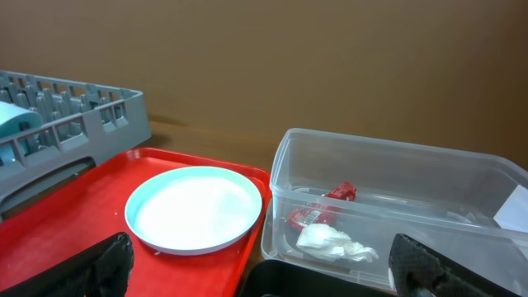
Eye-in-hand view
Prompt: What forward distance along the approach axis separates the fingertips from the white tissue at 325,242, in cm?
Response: 15.3 centimeters

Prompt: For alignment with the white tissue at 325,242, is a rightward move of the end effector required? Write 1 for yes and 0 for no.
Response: 1

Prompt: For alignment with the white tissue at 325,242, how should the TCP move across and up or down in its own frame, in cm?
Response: 7.0 centimeters right, 14.7 centimeters down

